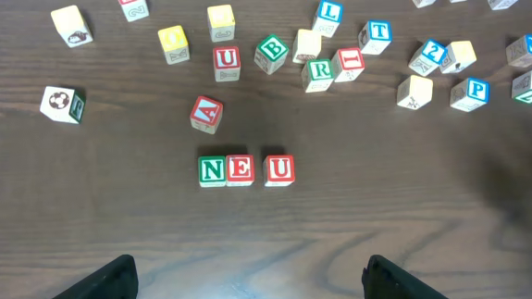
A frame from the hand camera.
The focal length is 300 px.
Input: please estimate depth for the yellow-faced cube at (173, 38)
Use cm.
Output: 35.7 cm
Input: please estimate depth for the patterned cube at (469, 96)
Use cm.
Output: 38.4 cm
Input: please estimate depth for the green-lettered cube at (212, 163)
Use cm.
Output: 32.9 cm
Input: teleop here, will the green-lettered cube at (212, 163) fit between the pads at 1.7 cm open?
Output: no
